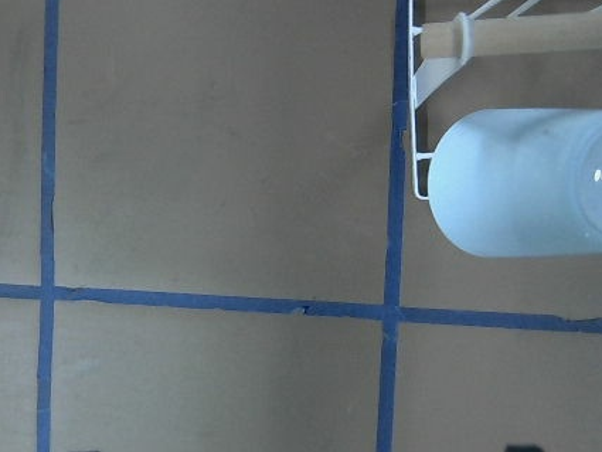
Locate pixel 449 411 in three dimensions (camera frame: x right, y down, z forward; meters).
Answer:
(0.097, 0.121, 0.436)

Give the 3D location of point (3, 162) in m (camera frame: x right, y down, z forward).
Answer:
(-0.211, -0.045, 0.451)

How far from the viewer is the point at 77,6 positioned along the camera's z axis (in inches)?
17.35

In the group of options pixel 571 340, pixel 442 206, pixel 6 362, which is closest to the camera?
pixel 442 206

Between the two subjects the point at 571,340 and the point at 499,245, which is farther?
the point at 571,340

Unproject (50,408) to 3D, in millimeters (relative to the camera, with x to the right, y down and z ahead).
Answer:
(-179, 131, 459)

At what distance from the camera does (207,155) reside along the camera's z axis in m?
0.440

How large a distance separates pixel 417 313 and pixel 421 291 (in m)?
0.015

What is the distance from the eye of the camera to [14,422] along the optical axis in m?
0.461

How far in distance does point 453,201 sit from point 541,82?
5.77 inches

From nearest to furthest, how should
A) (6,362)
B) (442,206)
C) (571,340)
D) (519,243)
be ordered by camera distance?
(519,243) → (442,206) → (571,340) → (6,362)

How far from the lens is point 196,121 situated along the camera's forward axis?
17.28 inches

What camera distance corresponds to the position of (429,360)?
43.6 cm

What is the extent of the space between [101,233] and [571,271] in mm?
311

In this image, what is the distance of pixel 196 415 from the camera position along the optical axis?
450 mm

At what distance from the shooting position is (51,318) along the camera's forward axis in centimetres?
45.5

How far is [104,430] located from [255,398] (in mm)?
112

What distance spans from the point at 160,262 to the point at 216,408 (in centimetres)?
10.7

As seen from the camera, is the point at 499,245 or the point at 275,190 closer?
the point at 499,245

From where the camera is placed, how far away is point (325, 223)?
436mm

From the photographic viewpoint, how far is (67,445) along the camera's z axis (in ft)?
1.505

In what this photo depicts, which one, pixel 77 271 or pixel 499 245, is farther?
pixel 77 271

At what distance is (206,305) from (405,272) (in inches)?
5.34
